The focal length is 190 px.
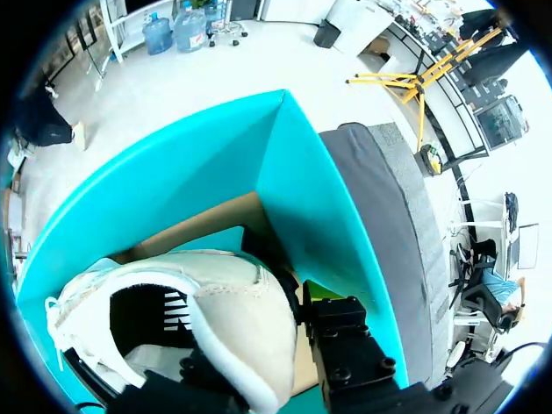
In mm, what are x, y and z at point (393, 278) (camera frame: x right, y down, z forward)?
(178, 109, 225)

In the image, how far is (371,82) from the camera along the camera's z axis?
122.0 centimetres

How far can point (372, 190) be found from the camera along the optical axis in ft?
0.78

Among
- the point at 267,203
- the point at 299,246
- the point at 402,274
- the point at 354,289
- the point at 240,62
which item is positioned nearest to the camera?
the point at 354,289

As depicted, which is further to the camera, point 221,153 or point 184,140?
point 221,153

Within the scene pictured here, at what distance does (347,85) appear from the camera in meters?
1.32

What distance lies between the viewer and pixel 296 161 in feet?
0.29

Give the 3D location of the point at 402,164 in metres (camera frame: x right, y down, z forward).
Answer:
(0.222, -0.078, 0.265)

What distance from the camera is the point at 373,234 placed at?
228 millimetres

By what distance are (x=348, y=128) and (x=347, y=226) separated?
237 mm

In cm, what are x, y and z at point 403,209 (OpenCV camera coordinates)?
(20.5, 0.2, 24.8)

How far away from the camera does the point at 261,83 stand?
113.8 cm

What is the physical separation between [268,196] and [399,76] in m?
1.99

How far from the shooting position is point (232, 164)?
112mm

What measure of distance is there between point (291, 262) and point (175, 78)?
1.58 m

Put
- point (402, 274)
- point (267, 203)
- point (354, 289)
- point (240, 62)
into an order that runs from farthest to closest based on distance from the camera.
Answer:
1. point (240, 62)
2. point (402, 274)
3. point (267, 203)
4. point (354, 289)

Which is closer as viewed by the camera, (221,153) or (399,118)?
(221,153)

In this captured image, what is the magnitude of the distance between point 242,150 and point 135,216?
87mm

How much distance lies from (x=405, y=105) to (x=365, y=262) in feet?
7.78

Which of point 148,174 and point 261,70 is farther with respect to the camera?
point 261,70

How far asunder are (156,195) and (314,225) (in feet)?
0.31

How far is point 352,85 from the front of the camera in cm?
133.5

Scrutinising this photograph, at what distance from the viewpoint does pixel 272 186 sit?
14.0cm
